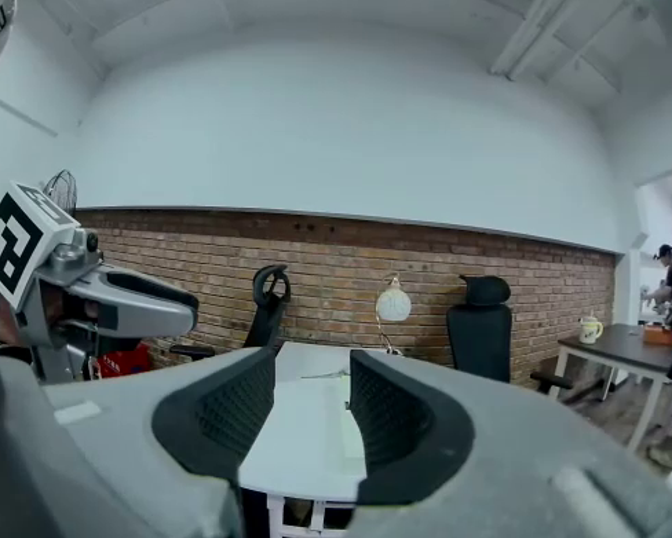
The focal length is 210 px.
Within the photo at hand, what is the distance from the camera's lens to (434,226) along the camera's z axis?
1.057 metres

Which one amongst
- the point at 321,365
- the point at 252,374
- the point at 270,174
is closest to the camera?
the point at 252,374

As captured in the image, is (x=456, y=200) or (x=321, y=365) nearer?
(x=321, y=365)

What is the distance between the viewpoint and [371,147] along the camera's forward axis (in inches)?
39.33

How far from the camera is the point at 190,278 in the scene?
1.078m

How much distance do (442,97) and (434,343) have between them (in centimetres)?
153.4

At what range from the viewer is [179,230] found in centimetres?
107.7

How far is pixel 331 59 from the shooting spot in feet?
3.214

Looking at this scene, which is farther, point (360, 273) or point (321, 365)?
point (360, 273)

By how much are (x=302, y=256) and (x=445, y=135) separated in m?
1.105

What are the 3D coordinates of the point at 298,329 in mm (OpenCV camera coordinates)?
(-200, 329, 1101)

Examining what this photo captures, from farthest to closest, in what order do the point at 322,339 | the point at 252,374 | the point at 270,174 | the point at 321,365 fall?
the point at 322,339 > the point at 270,174 > the point at 321,365 > the point at 252,374

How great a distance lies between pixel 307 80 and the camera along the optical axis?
97.3cm

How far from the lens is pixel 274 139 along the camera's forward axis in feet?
3.173

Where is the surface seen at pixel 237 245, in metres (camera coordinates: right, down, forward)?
(-0.555, -0.127, 1.094)

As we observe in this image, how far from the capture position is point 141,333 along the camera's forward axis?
12.0cm

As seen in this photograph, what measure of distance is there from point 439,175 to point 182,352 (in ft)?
5.504

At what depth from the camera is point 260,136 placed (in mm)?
962

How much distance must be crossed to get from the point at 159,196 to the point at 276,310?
1044mm

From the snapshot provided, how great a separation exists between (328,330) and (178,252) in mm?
1019

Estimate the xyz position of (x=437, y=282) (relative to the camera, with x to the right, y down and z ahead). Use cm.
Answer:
(57.6, 8.4, 114.8)

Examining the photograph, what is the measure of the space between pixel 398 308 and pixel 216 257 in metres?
0.992

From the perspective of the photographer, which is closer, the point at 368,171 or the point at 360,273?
the point at 368,171
